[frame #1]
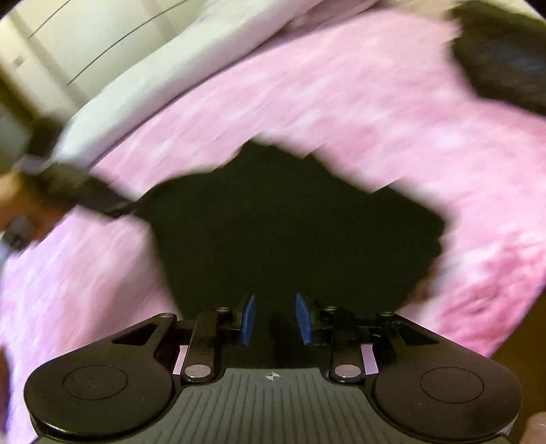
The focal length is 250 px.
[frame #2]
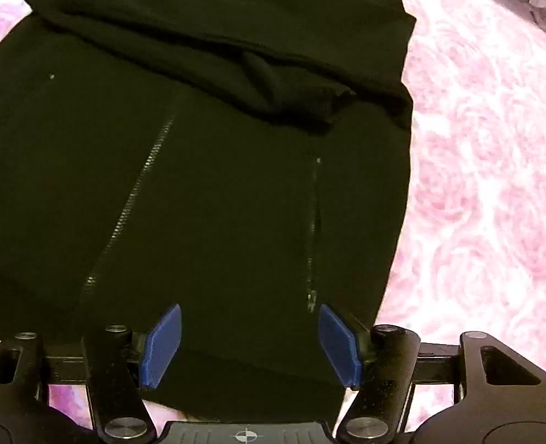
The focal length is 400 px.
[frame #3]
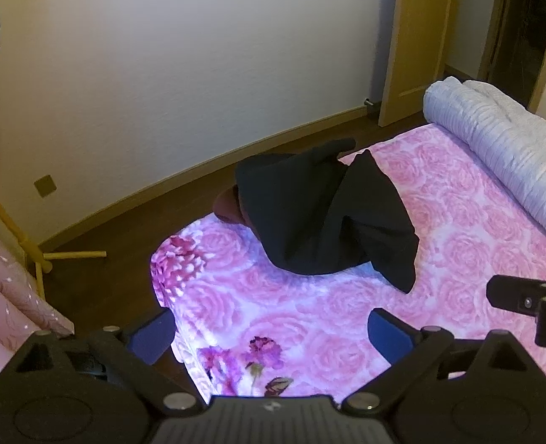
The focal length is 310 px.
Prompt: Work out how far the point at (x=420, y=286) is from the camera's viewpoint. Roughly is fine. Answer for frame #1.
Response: 21 cm from the camera.

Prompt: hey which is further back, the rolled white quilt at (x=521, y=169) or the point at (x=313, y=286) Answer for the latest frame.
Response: The rolled white quilt at (x=521, y=169) is the farther one.

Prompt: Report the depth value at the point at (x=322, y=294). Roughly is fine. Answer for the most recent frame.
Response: The point at (x=322, y=294) sits about 52 cm away.

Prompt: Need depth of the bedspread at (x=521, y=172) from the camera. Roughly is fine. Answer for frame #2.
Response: Its depth is about 50 cm.

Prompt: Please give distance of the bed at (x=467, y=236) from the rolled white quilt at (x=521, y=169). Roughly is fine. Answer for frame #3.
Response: Estimated: 28 cm.

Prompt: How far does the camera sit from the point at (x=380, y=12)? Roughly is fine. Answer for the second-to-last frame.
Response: It's 51 cm away.

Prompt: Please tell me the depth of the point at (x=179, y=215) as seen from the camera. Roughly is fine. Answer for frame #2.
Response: About 37 cm from the camera.

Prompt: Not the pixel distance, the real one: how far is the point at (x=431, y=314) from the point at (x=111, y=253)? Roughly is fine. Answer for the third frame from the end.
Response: Best guess: 49 cm.

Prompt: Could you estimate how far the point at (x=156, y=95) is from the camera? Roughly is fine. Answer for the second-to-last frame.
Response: 40 cm or so.

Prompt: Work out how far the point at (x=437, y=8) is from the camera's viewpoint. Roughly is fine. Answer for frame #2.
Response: 57 cm.

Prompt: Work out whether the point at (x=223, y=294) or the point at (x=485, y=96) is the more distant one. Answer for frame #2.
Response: The point at (x=485, y=96), by depth.

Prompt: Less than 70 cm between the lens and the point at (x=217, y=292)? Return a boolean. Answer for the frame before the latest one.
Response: true

